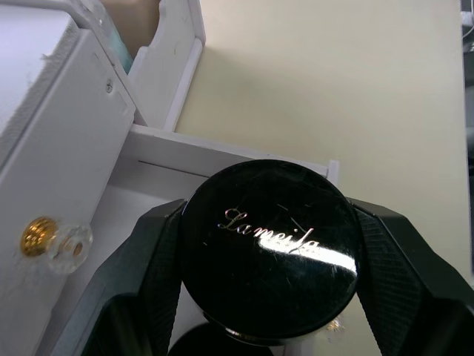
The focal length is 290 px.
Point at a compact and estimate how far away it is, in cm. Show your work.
Location: (269, 248)
Endpoints: (178, 252), (361, 252)
Size in pixels = 361 - 178 = 183 px
Physical size ≈ 4.7 cm
Depth = focal length × physical size / size in pixels = 290 × 4.7 / 183 = 7.4 cm
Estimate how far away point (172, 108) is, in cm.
20.6
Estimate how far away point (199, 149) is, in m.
0.15
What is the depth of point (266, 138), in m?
0.21
